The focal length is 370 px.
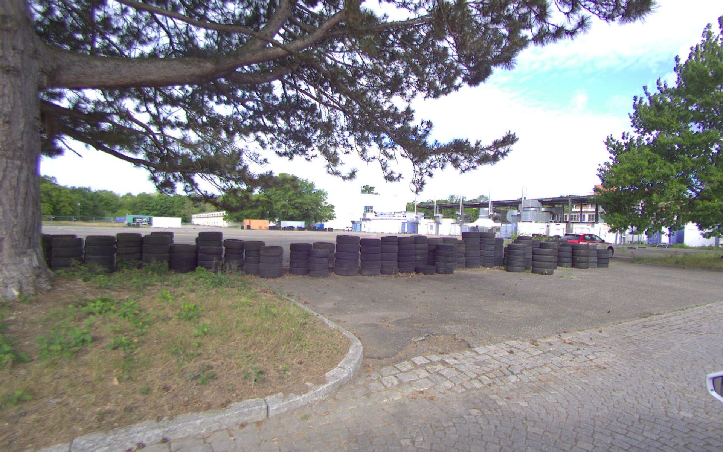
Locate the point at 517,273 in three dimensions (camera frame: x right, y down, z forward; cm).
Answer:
(494, 138, 1191)

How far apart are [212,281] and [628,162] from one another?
19.3 metres

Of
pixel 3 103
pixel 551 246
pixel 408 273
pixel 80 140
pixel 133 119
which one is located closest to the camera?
pixel 3 103

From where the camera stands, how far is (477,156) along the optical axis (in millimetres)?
7294

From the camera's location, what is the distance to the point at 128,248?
32.4ft

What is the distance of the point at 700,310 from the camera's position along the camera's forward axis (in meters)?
7.51

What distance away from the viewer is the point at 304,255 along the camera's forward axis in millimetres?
10708

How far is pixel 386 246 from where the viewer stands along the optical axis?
38.3ft

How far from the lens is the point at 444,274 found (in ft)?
37.7

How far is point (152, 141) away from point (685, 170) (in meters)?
24.4

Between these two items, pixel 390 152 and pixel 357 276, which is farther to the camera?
pixel 357 276

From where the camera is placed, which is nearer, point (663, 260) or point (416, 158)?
point (416, 158)

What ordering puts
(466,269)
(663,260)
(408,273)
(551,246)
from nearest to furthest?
(408,273) < (466,269) < (551,246) < (663,260)

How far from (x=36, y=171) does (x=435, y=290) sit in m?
7.23

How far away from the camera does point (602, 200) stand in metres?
20.2

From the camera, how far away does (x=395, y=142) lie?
25.4ft

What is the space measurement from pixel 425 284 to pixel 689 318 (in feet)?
16.8

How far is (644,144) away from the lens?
19.0 metres

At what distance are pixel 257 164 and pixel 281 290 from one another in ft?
8.32

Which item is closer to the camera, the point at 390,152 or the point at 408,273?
the point at 390,152

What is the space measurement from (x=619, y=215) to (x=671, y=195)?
110 inches

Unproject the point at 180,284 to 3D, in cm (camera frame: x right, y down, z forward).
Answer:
(-316, 93, 638)

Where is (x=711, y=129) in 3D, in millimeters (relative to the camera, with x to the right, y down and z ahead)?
(18331, -5020, 19555)
